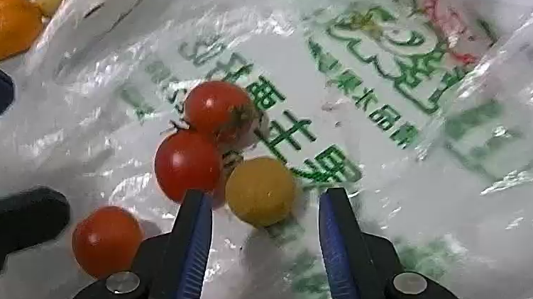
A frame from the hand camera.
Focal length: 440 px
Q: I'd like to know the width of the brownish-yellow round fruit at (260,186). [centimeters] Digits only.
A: 2.4
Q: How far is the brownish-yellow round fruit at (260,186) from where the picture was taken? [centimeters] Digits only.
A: 14.6
